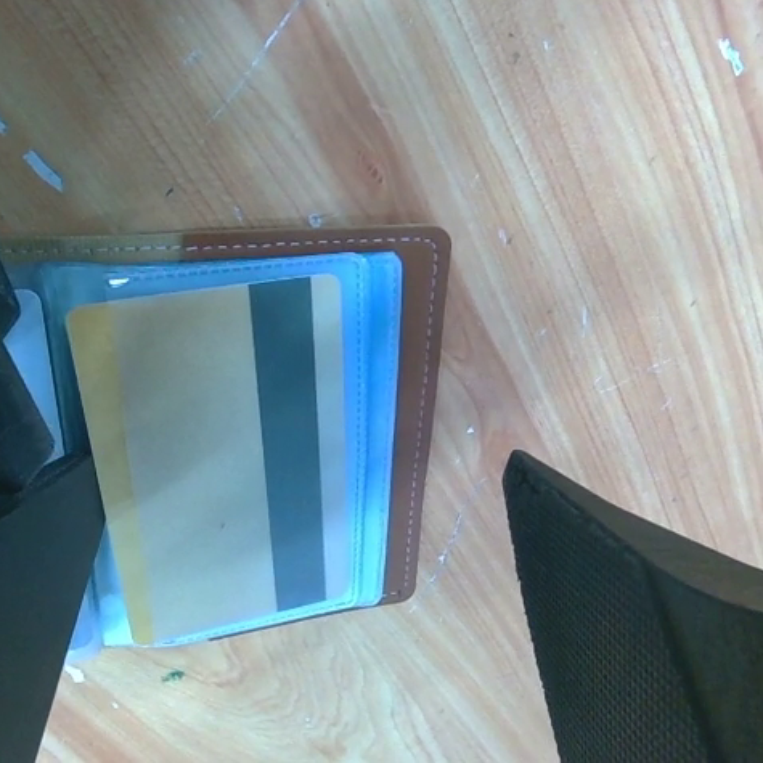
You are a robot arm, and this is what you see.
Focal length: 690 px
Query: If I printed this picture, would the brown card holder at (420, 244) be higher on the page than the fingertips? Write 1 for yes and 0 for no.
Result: 1
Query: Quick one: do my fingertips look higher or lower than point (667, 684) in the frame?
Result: higher
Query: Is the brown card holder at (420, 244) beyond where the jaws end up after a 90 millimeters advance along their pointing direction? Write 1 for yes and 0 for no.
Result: 0
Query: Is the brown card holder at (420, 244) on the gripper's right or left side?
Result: right
